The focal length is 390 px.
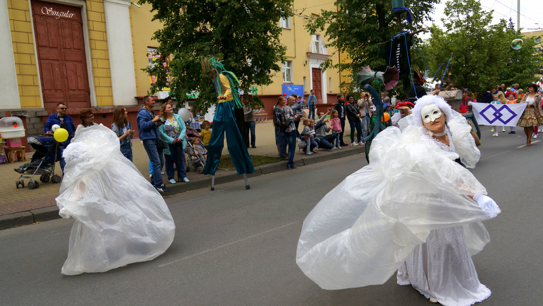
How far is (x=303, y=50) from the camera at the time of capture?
26844 mm

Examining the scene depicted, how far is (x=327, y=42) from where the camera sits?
29391 millimetres

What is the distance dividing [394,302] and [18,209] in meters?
6.16

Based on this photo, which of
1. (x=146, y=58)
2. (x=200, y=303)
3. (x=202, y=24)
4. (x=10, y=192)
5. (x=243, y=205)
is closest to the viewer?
(x=200, y=303)

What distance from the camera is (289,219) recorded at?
544 cm

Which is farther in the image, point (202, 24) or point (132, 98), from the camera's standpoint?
point (132, 98)

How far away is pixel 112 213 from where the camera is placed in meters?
4.01

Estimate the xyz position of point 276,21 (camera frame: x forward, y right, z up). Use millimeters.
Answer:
(10531, 123, 3568)

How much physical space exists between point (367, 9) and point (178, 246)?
1310 cm

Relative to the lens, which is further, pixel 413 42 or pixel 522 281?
pixel 413 42

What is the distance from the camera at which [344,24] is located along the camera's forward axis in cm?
1500

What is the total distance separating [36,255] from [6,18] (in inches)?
459

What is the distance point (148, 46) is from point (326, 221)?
16363 millimetres

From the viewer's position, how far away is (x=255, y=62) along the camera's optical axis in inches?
405

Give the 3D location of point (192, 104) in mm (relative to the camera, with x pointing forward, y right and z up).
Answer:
(19016, -3891, 2356)

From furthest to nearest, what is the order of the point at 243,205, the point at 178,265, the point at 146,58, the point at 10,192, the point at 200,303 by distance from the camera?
1. the point at 146,58
2. the point at 10,192
3. the point at 243,205
4. the point at 178,265
5. the point at 200,303

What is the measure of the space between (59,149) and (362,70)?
6659mm

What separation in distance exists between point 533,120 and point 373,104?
4.76 meters

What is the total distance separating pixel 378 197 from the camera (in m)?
2.68

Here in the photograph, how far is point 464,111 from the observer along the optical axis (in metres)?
11.0

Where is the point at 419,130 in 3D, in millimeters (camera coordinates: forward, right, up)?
(3195, 1223, 182)

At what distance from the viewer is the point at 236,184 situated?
28.2ft

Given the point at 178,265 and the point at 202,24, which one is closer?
the point at 178,265
